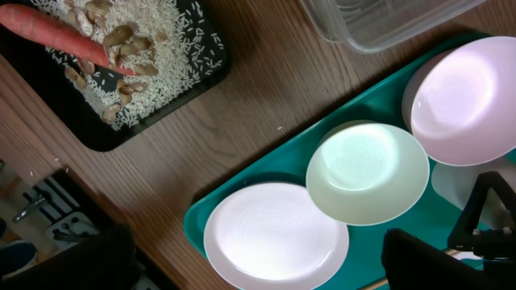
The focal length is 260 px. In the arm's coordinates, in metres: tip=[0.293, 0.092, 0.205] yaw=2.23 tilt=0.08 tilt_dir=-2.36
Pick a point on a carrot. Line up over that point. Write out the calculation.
Carrot: at (24, 20)
Spot straight below the gripper: (260, 106)
Offset right in the picture: about -0.224 m
Offset up in the picture: about 0.086 m
Picture right, in the arm's axes = (cos(yaw), sin(yaw)) = (cos(2.23), sin(2.23)) = (-0.612, 0.790)
Picture up, in the arm's axes = (-sin(yaw), cos(yaw)) = (-0.790, -0.612)
Move = offset right * picture right + offset up * picture up = -0.224 * (-0.612, 0.790) + 0.086 * (-0.790, -0.612) = (0.069, -0.230) m
Goal = tip + move = (0.293, 0.092) + (0.069, -0.230) = (0.362, -0.138) m
Distance to move = sqrt(0.069^2 + (-0.230)^2) = 0.240 m
Lined up before the move (within 0.02 m)? 0.240 >= 0.02, so no
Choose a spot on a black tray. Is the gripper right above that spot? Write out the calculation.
Black tray: at (26, 55)
Spot straight below the gripper: (260, 106)
Offset right in the picture: about -0.247 m
Offset up in the picture: about 0.055 m
Picture right, in the arm's axes = (cos(yaw), sin(yaw)) = (cos(2.23), sin(2.23)) = (-0.612, 0.790)
Picture up, in the arm's axes = (-sin(yaw), cos(yaw)) = (-0.790, -0.612)
Move = offset right * picture right + offset up * picture up = -0.247 * (-0.612, 0.790) + 0.055 * (-0.790, -0.612) = (0.108, -0.229) m
Goal = tip + move = (0.293, 0.092) + (0.108, -0.229) = (0.401, -0.137) m
Distance to move = sqrt(0.108^2 + (-0.229)^2) = 0.253 m
Lined up (within 0.02 m)? 0.253 >= 0.02, so no
